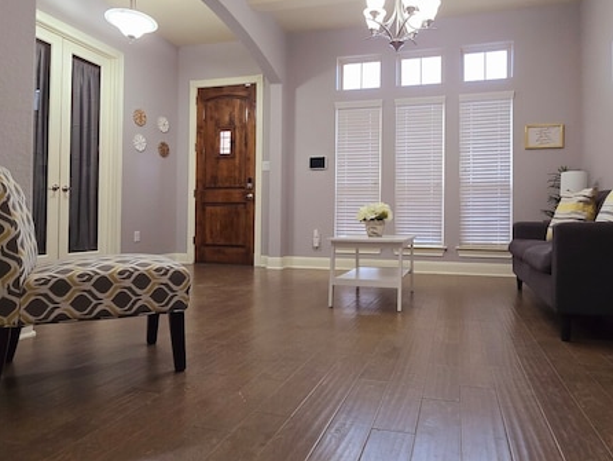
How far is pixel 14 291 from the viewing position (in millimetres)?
1527

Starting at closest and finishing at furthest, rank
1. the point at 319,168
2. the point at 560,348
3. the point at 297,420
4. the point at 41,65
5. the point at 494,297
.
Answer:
the point at 297,420 → the point at 560,348 → the point at 494,297 → the point at 41,65 → the point at 319,168

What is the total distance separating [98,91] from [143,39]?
102 centimetres

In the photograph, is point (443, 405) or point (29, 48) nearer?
point (443, 405)

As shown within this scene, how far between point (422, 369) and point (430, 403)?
341 mm

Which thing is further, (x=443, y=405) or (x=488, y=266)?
(x=488, y=266)

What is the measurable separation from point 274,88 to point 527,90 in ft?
10.2

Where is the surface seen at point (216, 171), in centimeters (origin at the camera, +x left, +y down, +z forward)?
(125, -85, 607)

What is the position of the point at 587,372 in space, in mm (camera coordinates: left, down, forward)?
(-1178, 593, 1642)

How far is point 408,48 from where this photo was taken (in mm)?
5005

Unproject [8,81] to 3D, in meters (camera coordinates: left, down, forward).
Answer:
(1.51, -0.76, 2.28)

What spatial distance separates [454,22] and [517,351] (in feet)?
14.0

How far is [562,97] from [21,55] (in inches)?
192

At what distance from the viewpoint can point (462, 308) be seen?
2918 millimetres

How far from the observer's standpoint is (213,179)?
6092 millimetres

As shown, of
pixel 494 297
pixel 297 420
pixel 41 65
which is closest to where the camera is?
pixel 297 420

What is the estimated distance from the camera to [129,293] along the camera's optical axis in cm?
168

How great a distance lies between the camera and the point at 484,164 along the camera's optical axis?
15.5 ft

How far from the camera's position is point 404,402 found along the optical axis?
4.66 ft

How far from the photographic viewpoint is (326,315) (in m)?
2.80

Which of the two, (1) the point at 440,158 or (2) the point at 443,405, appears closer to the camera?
(2) the point at 443,405

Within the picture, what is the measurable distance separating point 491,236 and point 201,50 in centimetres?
471

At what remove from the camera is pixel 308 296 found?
3520mm
